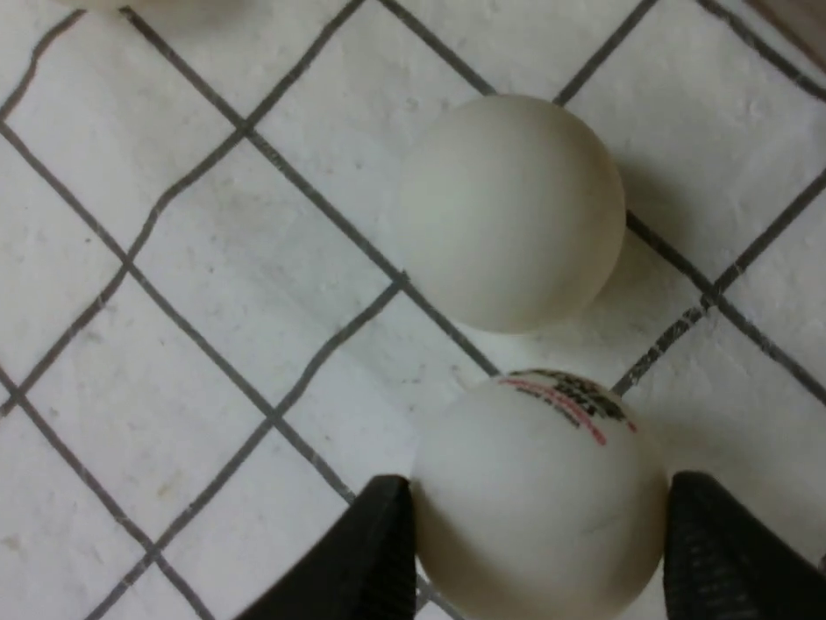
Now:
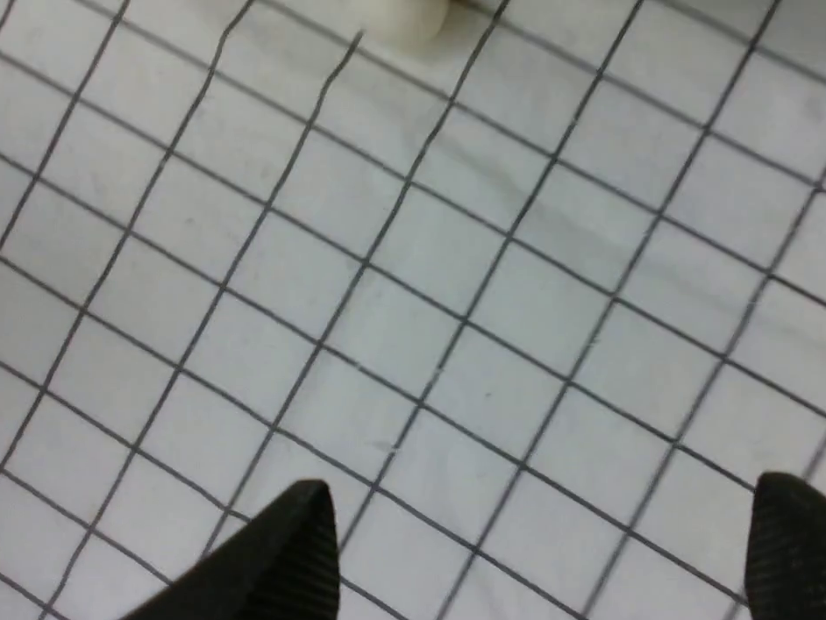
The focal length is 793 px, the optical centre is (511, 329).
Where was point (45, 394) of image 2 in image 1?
out of view
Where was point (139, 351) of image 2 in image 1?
out of view
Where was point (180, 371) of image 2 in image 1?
out of view
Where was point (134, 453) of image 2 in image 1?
out of view
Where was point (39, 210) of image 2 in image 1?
out of view
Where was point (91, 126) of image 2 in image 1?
out of view
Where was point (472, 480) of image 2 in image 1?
out of view
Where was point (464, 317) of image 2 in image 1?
out of view
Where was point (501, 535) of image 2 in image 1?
out of view
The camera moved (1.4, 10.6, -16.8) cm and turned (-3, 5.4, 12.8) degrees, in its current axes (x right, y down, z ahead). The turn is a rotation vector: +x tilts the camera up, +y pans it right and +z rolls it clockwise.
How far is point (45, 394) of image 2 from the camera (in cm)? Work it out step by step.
Same point in image 1: out of view, so can't triangulate
Depth ≈ 33.8 cm
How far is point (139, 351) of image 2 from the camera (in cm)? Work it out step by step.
Same point in image 1: out of view, so can't triangulate
Depth ≈ 33.5 cm
